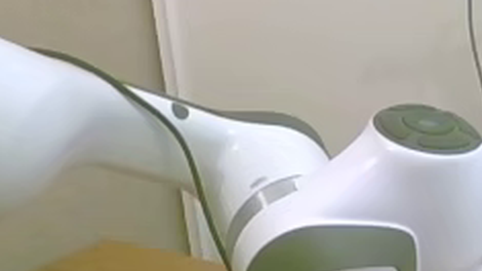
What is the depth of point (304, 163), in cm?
53.4
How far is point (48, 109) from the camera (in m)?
0.42
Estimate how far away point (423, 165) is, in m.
0.47
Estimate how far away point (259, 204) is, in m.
0.50
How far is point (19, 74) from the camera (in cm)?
40.9
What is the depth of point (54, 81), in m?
0.43
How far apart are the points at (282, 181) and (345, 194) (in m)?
0.05
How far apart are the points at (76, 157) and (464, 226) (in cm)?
24.6
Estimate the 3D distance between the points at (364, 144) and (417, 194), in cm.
4.4
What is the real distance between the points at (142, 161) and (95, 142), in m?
0.04
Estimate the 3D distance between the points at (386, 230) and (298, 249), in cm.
5.5
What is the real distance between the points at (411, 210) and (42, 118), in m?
0.23
